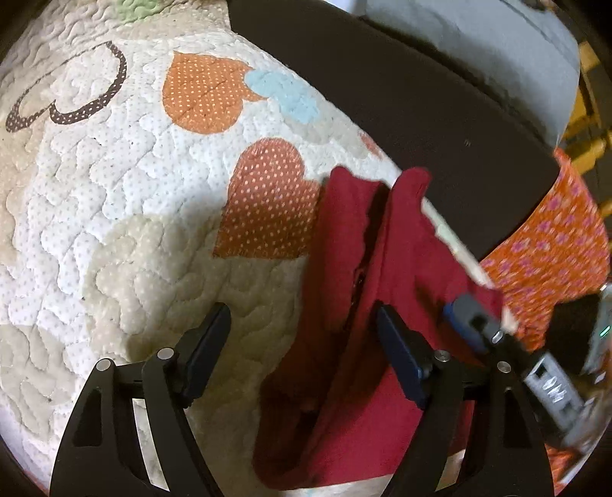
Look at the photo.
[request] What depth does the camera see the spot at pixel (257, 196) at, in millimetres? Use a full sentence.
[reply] Looking through the camera, the spot at pixel (257, 196) is about 147 mm away.
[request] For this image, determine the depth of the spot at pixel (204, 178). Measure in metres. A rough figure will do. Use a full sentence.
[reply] The spot at pixel (204, 178) is at a depth of 0.13 m.
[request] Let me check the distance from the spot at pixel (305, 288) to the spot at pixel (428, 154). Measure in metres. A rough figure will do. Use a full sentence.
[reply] Measured in 3D, the distance from the spot at pixel (305, 288) to the spot at pixel (428, 154) is 0.27 m.
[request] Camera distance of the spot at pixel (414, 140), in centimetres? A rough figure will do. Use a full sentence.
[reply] The depth of the spot at pixel (414, 140) is 27 cm.
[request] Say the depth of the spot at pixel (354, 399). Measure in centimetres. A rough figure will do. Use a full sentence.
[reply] From the viewpoint of this photo, the spot at pixel (354, 399) is 10 cm away.
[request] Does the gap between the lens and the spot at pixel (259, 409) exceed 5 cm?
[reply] Yes.
